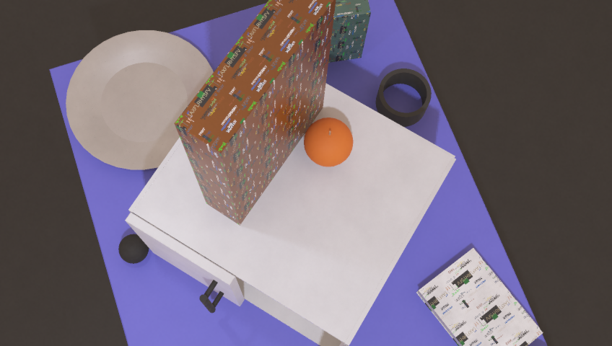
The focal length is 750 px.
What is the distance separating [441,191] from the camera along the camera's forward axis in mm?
1292

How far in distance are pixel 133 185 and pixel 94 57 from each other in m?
0.248

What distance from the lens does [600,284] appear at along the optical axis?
197.2cm

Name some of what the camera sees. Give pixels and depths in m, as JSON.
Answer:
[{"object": "box", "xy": [258, 104], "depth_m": 0.751}, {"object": "ball", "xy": [133, 249], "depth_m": 1.200}, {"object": "plate", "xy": [134, 96], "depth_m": 1.326}]

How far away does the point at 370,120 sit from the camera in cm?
107.5

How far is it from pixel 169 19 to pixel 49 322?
911 mm

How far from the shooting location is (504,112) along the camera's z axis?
83.12 inches

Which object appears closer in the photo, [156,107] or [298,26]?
[298,26]

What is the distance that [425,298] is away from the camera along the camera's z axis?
3.979ft

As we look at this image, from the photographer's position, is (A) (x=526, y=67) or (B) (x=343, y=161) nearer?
(B) (x=343, y=161)

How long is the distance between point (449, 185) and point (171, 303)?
0.513 meters

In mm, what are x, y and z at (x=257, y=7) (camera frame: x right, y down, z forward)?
(-91, -309, 1390)

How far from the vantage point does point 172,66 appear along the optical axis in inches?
52.89

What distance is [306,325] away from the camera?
3.977 ft

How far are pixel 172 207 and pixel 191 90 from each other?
0.359 m

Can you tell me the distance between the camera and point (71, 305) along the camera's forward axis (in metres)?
1.922

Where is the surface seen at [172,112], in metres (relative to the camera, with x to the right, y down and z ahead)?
(-0.237, -0.108, 1.319)

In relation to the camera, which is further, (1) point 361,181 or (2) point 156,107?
(2) point 156,107
